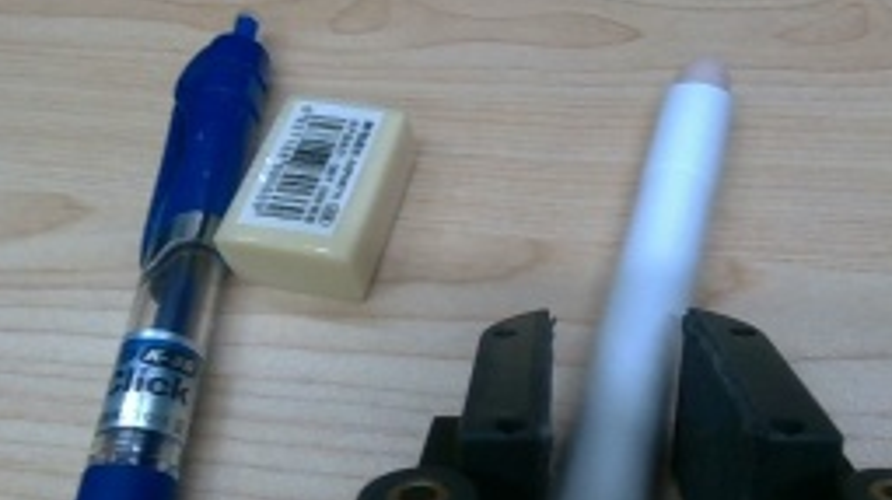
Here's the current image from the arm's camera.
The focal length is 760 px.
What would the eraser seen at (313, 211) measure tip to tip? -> About 3.3 centimetres, I think.
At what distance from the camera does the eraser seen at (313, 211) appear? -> I'd estimate 11.8 centimetres.
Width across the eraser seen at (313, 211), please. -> Looks like 2.4 centimetres.
